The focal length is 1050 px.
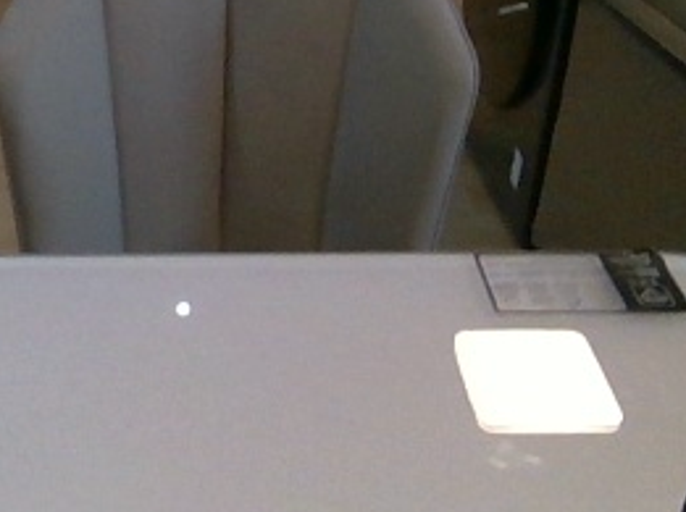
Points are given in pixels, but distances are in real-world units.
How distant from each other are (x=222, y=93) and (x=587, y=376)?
543 millimetres

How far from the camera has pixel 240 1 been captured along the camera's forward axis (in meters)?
1.063

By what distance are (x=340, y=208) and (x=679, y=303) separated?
0.439 m

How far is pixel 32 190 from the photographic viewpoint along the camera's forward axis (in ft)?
3.318

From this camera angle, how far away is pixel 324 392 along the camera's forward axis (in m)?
0.665

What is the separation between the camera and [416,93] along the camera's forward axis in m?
1.056

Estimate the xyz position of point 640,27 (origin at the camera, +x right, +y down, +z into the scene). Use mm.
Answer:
(409, -321, 1565)

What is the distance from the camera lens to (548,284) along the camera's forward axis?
0.786 metres

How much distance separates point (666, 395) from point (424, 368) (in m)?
0.149

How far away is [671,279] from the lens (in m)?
0.807

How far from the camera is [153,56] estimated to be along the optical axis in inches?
41.18

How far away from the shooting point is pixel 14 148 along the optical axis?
3.249 feet

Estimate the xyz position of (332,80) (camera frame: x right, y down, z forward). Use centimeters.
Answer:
(-1.3, -18.0, 108.7)

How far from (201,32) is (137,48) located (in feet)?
0.219

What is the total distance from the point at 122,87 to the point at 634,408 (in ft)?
1.991

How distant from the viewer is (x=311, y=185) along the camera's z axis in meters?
1.137

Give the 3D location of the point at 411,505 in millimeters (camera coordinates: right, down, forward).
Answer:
(36, 138, 588)
